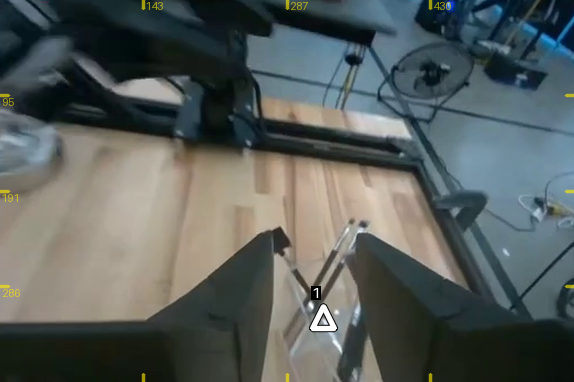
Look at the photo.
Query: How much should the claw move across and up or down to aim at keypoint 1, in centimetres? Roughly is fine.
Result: The horizontal and vertical correction to target keypoint 1 is 3 cm right and 22 cm down.
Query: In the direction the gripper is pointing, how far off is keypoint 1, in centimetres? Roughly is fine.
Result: In the pointing direction, the distance still to close between the jaws and keypoint 1 is 23 cm.
